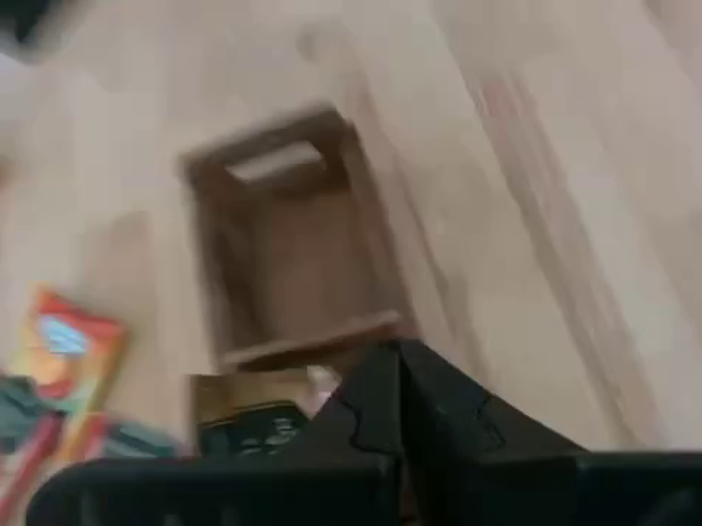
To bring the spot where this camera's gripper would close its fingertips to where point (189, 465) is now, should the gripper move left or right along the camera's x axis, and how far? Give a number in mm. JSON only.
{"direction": "left", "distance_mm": 21}

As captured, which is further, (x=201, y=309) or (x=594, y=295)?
(x=201, y=309)

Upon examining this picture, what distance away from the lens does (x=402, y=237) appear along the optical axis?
226mm

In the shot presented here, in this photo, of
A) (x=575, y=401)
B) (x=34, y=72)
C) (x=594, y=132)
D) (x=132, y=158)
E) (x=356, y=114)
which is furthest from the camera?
(x=34, y=72)

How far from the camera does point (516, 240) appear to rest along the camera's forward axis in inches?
8.43

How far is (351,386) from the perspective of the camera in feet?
0.26

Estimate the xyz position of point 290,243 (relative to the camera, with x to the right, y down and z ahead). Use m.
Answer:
(-0.030, -0.010, 0.232)

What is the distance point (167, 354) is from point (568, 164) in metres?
0.21

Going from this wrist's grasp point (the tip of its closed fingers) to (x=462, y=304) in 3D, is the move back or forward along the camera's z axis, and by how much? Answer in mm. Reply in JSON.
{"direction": "forward", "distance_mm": 102}

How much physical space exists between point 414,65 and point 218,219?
13.2 cm

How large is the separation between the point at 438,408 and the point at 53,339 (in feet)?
0.79

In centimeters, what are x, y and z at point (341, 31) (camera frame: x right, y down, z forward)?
(-0.5, -12.9, 26.5)

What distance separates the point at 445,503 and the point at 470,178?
0.18 metres

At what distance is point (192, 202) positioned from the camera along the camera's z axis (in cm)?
19.9

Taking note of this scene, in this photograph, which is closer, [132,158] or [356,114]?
[356,114]

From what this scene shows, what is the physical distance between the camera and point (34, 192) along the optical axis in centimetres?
28.3

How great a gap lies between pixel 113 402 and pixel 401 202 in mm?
176

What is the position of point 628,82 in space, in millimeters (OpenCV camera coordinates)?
(130, -84, 222)

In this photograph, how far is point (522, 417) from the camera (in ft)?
0.22

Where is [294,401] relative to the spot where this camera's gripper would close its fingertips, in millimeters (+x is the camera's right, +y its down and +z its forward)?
(-30, 31, 65)

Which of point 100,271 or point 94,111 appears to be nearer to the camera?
point 100,271

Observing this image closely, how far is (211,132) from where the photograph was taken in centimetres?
26.6

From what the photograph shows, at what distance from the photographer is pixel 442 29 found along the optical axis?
25.1 cm

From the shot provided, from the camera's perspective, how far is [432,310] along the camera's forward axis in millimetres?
214

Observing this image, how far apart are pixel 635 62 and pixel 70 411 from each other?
1.064 feet

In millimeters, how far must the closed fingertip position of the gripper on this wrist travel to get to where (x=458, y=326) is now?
107

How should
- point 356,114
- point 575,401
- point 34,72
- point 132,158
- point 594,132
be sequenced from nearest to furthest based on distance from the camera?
1. point 575,401
2. point 594,132
3. point 356,114
4. point 132,158
5. point 34,72
